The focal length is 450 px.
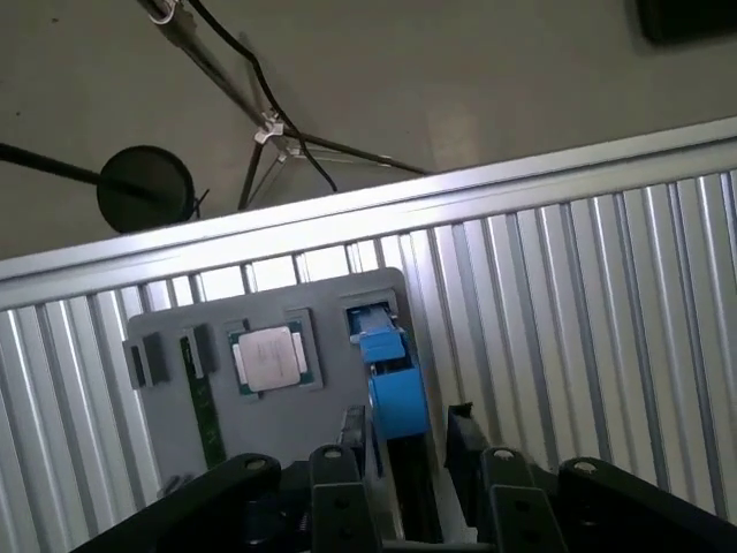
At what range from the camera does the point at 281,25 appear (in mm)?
1119

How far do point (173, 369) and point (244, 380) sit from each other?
0.185ft

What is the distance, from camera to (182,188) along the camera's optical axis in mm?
1111

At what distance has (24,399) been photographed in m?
0.340

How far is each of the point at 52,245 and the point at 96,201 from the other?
16.8cm

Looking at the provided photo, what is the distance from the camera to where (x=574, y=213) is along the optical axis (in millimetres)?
331

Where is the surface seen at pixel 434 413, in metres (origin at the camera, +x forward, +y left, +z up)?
(0.338, -0.048, -0.100)

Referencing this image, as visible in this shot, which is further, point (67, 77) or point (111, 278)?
point (67, 77)

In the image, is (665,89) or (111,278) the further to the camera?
(665,89)

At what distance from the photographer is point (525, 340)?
0.336m

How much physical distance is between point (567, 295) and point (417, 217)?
126mm

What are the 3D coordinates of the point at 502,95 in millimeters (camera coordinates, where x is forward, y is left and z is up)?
(1132, -333, 465)

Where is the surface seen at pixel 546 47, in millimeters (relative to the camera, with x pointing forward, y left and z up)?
(1126, -442, 582)

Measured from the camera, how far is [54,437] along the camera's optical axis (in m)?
0.341

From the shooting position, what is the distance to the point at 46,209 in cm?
116.2

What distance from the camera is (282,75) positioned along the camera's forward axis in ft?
3.699

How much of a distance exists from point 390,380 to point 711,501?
0.328 m

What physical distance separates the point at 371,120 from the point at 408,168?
0.543ft

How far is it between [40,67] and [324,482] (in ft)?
4.719

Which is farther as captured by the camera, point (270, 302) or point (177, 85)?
point (177, 85)

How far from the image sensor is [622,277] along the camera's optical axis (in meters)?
0.333
